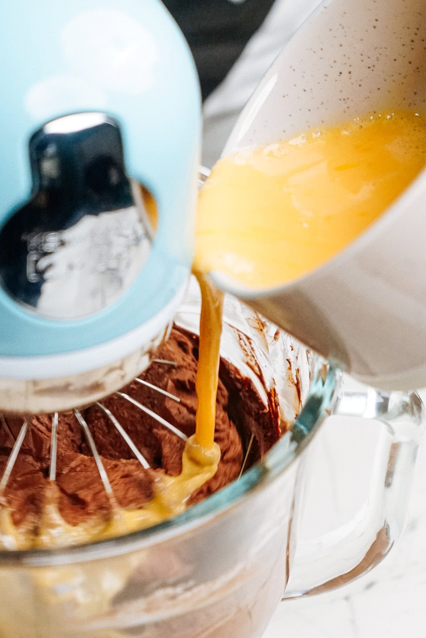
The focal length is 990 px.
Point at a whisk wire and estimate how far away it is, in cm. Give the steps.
Location: (95, 454)
Edge pixels: (77, 409), (112, 497)
Size in the image = √((112 - 77)² + (497 - 409)²) = 95 px
Real size ≈ 5.0 cm
Distance from the camera = focal length · real size / size in the image = 990 · 5.0 / 95 = 52.1 cm
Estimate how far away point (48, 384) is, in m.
0.370
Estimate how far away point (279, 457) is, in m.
0.409
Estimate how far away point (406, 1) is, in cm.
42.9
